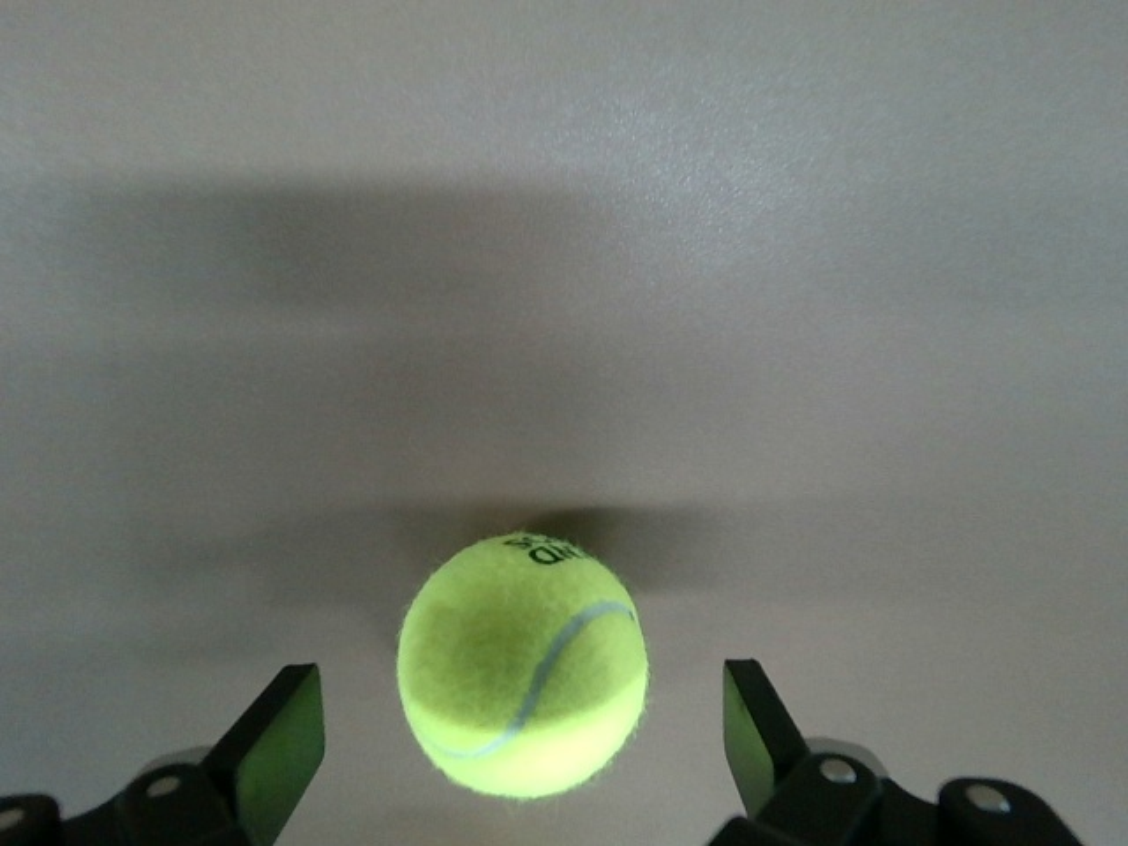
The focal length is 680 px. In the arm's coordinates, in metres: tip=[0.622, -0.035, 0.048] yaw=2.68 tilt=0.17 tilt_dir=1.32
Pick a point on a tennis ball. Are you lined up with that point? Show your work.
Tennis ball: pixel (522, 674)
Going straight down, the gripper lands at: (523, 670)
Error right in the picture ≈ 0.000 m
Error up in the picture ≈ -0.001 m
Picture right, in the arm's axes = (cos(yaw), sin(yaw)) = (cos(2.68), sin(2.68)) = (-0.895, 0.445)
Picture up, in the arm's axes = (-sin(yaw), cos(yaw)) = (-0.445, -0.895)
Move = error right * picture right + error up * picture up = 0.000 * (-0.895, 0.445) + (-0.001) * (-0.445, -0.895) = (0.000, 0.001) m
Goal = tip + move = (0.622, -0.035) + (0.000, 0.001) = (0.622, -0.034) m
Length of the move = sqrt(0.000^2 + 0.001^2) = 0.001 m
Lined up (within 0.02 m)? 0.001 < 0.02, so yes
